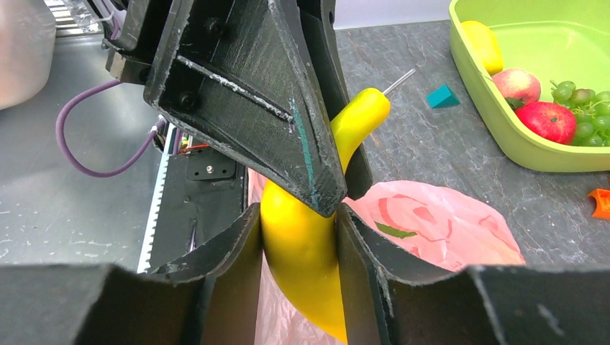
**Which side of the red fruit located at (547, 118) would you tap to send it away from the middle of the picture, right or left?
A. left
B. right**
A.

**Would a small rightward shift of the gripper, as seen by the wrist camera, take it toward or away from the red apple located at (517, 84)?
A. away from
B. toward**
B.

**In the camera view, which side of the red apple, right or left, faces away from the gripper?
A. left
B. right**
B.

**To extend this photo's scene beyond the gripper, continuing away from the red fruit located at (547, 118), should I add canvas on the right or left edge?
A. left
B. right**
A.

